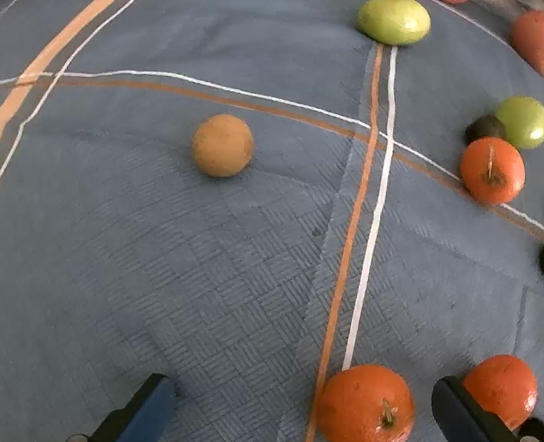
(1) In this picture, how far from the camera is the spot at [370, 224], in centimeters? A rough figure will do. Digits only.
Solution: 13
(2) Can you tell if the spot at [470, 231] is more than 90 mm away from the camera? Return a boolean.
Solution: True
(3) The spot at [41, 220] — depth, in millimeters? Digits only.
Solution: 111
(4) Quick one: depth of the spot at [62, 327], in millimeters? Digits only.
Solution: 97
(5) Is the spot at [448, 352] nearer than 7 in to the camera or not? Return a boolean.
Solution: True
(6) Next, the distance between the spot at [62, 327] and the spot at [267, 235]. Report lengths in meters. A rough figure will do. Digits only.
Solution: 0.09
